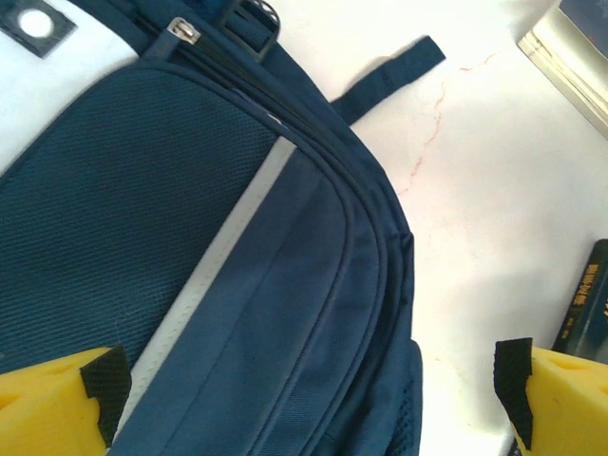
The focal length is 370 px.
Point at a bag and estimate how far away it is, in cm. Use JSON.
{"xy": [201, 218], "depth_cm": 17.6}
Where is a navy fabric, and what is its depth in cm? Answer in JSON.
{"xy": [402, 70], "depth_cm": 28.9}
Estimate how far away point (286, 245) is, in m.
0.183
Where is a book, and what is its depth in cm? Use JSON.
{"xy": [566, 45], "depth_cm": 31.2}
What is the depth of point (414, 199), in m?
0.280
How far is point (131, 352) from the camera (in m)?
0.160
